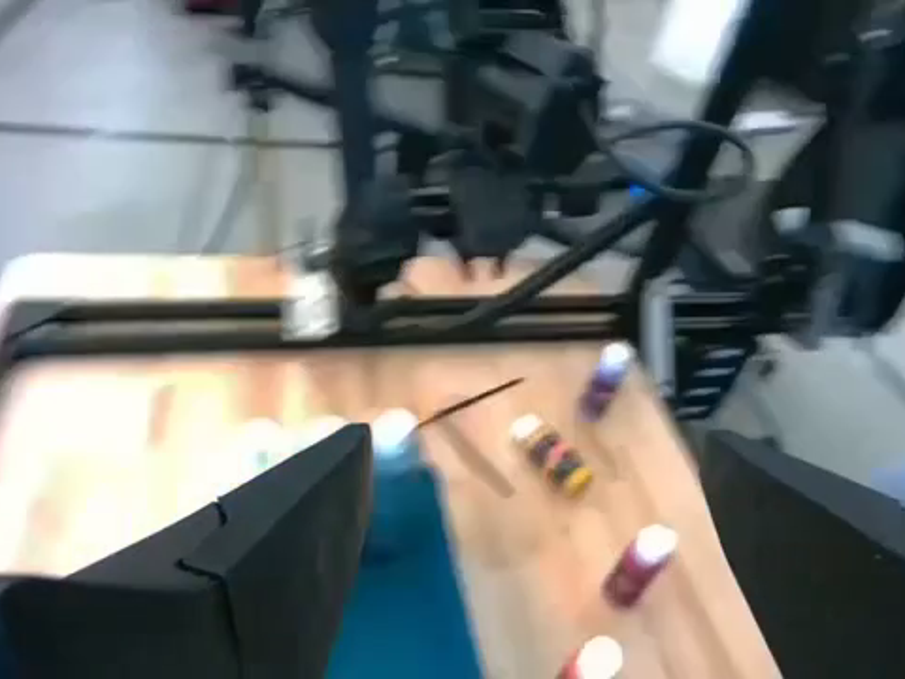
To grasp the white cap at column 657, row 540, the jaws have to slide right.
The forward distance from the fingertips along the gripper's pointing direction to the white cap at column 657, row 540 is thirteen inches.
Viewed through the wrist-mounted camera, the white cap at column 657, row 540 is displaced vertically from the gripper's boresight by eleven inches down.
